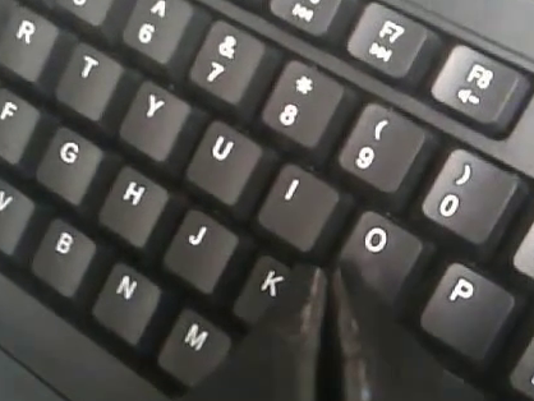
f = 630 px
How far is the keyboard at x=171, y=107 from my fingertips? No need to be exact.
I'd put it at 6 cm.
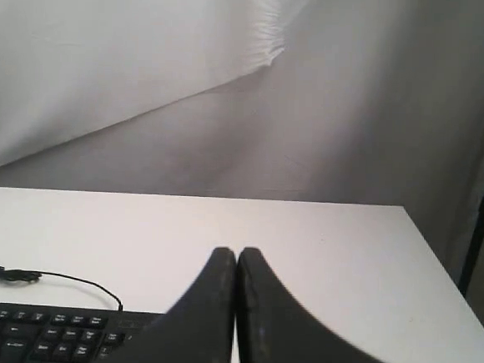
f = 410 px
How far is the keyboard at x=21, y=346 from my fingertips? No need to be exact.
I'd put it at 38 cm.
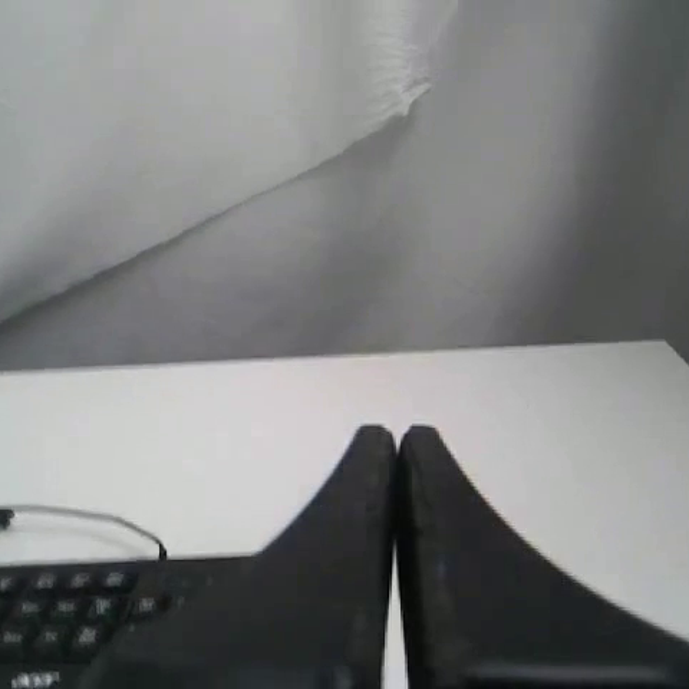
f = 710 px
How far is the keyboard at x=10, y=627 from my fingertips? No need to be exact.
I'd put it at 34 cm.
